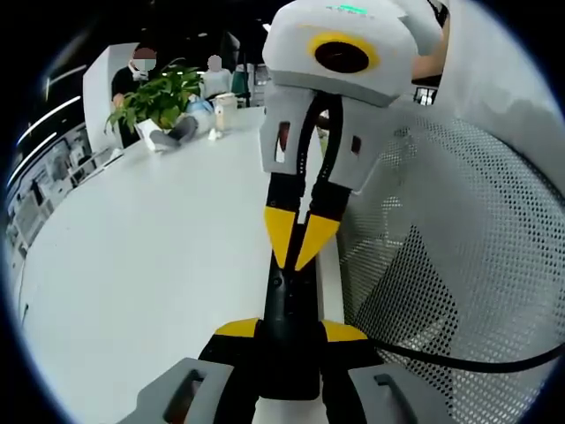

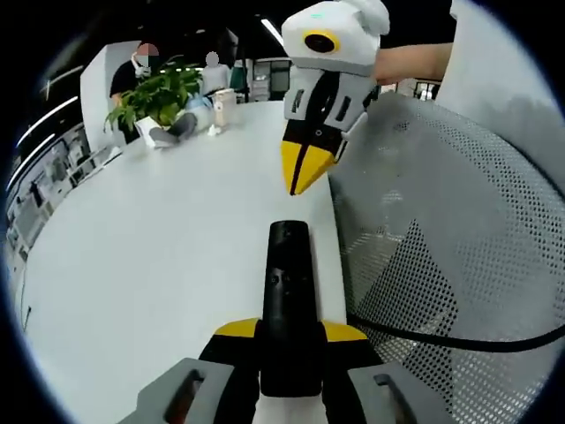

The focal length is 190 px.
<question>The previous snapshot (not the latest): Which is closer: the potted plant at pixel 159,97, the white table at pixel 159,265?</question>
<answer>white table</answer>
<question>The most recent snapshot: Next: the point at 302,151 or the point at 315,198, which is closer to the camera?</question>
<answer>point at 302,151</answer>
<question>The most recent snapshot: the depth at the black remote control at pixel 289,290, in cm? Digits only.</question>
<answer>11.9</answer>
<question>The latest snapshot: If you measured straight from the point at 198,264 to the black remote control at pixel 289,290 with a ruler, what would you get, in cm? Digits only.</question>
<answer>9.8</answer>
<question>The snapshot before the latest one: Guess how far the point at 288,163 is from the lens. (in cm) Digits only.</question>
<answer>10.7</answer>
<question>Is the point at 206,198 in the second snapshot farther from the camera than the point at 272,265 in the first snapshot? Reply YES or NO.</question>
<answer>YES.</answer>
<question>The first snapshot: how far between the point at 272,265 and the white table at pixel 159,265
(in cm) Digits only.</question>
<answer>12.6</answer>
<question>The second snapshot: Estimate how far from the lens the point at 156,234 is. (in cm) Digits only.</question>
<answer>19.0</answer>
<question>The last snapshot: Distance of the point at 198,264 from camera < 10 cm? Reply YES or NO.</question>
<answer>NO.</answer>
